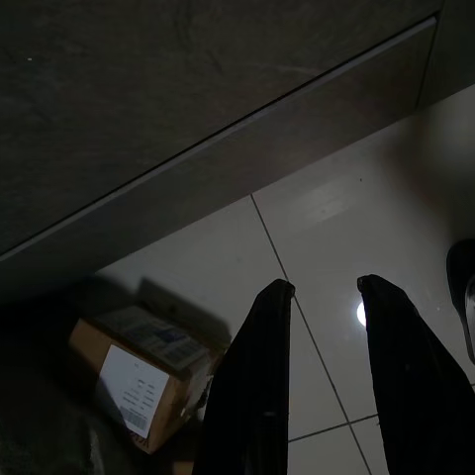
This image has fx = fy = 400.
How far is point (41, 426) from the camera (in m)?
0.484
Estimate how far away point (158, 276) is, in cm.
77.2
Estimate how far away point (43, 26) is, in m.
0.166
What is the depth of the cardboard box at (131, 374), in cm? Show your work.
True size ≈ 16.4 cm
Edges: (110, 416), (160, 319)
Size in the image = √((160 − 110)² + (416 − 319)²) = 109 px
Distance = focal length × true size ÷ size in the image = 400 × 16.4 ÷ 109 = 60.2 cm
